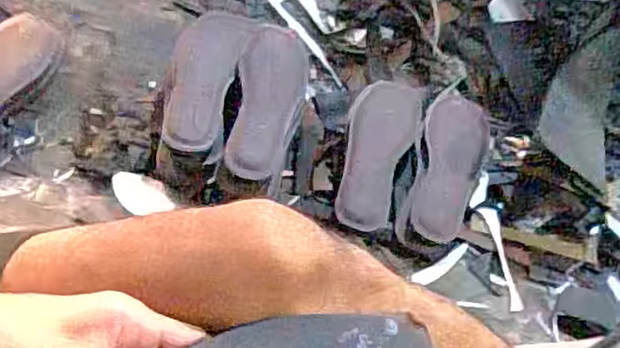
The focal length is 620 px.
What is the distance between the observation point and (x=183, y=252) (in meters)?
0.319

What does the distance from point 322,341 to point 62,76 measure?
27.42 inches

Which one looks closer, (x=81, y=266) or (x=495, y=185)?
(x=81, y=266)

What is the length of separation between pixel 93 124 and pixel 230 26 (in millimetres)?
251

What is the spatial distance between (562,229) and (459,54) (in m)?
0.305

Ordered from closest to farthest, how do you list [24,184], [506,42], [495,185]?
[24,184]
[495,185]
[506,42]

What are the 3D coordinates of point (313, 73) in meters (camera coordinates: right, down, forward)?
(0.005, -0.152, 0.933)

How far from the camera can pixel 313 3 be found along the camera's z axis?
39.51 inches

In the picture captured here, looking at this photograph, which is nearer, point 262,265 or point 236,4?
point 262,265

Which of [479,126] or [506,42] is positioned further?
[506,42]

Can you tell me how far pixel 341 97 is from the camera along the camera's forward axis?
0.895 m

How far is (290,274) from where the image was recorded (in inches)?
12.60

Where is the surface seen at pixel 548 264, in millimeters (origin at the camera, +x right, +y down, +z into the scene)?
(305, 116, 788)

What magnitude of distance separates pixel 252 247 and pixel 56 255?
4.40 inches

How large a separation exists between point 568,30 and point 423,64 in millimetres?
238

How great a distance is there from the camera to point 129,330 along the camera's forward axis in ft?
0.959

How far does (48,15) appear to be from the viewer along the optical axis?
36.22 inches

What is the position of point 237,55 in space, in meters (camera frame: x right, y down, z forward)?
(-0.102, -0.168, 0.871)

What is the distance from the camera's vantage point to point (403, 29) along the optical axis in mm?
986

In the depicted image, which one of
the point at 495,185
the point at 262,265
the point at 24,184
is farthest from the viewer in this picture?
the point at 495,185

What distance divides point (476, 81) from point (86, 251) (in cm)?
71.0

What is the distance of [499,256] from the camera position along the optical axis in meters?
0.793

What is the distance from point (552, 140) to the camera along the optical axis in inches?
34.10
